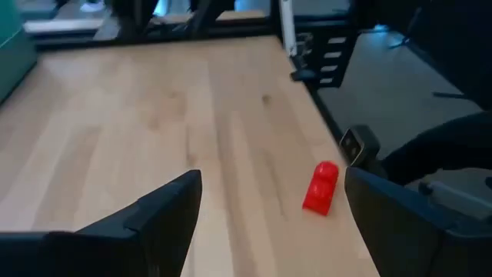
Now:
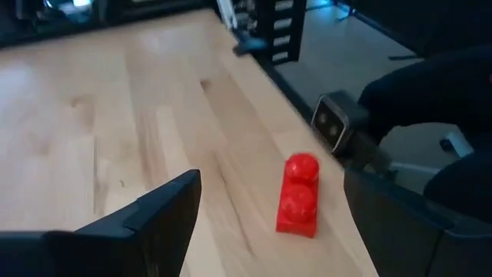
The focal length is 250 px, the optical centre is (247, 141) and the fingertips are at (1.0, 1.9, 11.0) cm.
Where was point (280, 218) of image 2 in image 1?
[306, 199]
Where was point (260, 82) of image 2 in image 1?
[307, 105]
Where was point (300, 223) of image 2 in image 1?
[319, 204]
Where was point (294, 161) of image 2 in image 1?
[322, 165]
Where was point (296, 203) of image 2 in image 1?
[319, 191]
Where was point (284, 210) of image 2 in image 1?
[310, 194]
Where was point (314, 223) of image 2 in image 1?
[328, 206]
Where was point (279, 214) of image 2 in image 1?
[306, 196]
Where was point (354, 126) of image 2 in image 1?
[367, 151]
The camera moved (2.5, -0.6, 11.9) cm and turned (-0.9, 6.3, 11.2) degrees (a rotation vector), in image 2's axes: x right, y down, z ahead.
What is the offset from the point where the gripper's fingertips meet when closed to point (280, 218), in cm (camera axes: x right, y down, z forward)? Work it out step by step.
Same point in image 1: (306, 199)
Lens distortion: small
With the camera's turn undone = (306, 199) rotated by (0.9, -6.3, -11.2) degrees = (287, 184)
Disparity in y = 184 - 218 = -34 px
Pixels from centre = 184 - 141 = 43 px
Depth = (focal length * move down - pixels from centre * move ahead) / disparity = (250 * (-0.6) - 43 * 11.9) / (-34) = (-150 - 511.7) / (-34) = -661.7 / (-34) = 19.5 cm
Right of the camera = (x - centre x) * depth / focal length = (280 - 247) * 19.5 / 250 = 2.6 cm
Down from the camera = (y - centre y) * depth / focal length = (218 - 141) * 19.5 / 250 = 6.0 cm
From the fingertips = (right, down, depth) - fingertips = (2.6, 6.0, 19.5) - (1.0, 1.9, 11.0) = (1.6, 4.1, 8.5) cm
Between the fingers? no
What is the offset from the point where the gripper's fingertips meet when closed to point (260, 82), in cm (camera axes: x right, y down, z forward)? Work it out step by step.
Same point in image 1: (307, 105)
Lens distortion: small
With the camera's turn undone = (307, 105) rotated by (0.9, -6.3, -11.2) degrees = (271, 94)
Disparity in y = 94 - 82 = 12 px
Pixels from centre = 94 - 141 = -47 px
Depth = (focal length * move down - pixels from centre * move ahead) / disparity = (250 * (-0.6) - (-47) * 11.9) / 12 = (-150 - (-559.3)) / 12 = 409.3 / 12 = 34.1 cm
Right of the camera = (x - centre x) * depth / focal length = (260 - 247) * 34.1 / 250 = 1.8 cm
Down from the camera = (y - centre y) * depth / focal length = (82 - 141) * 34.1 / 250 = -8.0 cm
From the fingertips = (right, down, depth) - fingertips = (1.8, -8.0, 34.1) - (1.0, 1.9, 11.0) = (0.8, -9.9, 23.1) cm
Between the fingers? no
